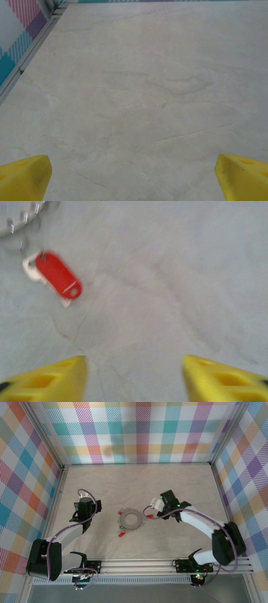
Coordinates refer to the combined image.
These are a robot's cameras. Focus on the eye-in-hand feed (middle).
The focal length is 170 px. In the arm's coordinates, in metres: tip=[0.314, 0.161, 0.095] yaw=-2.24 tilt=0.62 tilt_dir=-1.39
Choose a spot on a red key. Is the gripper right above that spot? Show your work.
Red key: pixel (57, 276)
Going straight down, the gripper lands at: (99, 336)
Error right in the picture: about -0.040 m
Error up in the picture: about 0.058 m
Picture right, in the arm's axes = (cos(yaw), sin(yaw)) = (cos(-2.24), sin(-2.24)) = (-0.620, -0.784)
Picture up, in the arm's axes = (-sin(yaw), cos(yaw)) = (0.784, -0.620)
Move = error right * picture right + error up * picture up = -0.040 * (-0.620, -0.784) + 0.058 * (0.784, -0.620) = (0.070, -0.005) m
Target = tip + move = (0.314, 0.161) + (0.070, -0.005) = (0.384, 0.156) m
Distance to move = sqrt(0.070^2 + (-0.005)^2) = 0.070 m
Lined up (within 0.02 m)? 0.070 >= 0.02, so no
